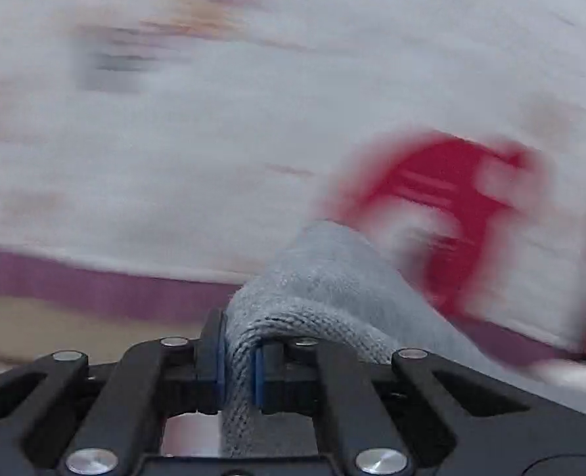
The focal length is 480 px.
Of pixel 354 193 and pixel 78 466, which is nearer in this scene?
pixel 78 466

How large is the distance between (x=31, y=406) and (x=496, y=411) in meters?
0.078

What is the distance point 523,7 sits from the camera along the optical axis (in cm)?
37.5

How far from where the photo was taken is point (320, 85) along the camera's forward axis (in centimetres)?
37.1

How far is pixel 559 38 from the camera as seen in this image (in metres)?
0.387

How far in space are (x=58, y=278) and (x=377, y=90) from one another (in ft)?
1.042

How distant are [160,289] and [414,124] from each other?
10.16 inches

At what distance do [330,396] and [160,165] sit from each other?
0.328 meters

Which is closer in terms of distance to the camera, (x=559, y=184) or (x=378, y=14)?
(x=378, y=14)

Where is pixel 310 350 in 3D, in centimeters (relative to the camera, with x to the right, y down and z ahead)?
(0.4, 2.4, 10.1)

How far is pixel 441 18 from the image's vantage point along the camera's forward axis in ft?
1.206

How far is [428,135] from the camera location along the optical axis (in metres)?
0.395

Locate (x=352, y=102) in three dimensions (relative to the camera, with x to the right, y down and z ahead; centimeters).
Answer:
(4.9, -10.8, 37.8)

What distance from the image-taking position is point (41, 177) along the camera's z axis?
0.362 m

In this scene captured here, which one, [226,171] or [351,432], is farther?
[226,171]

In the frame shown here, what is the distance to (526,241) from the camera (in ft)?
1.461

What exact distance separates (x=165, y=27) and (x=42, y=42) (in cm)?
10.2

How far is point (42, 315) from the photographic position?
404 mm

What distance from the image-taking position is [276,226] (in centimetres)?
40.4

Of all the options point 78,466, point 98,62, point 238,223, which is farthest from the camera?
point 238,223

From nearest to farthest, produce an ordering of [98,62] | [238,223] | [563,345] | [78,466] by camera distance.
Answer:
[78,466], [98,62], [238,223], [563,345]

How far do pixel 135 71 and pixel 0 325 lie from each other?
0.275 metres

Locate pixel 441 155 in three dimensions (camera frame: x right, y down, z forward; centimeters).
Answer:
(12.9, -6.9, 40.2)
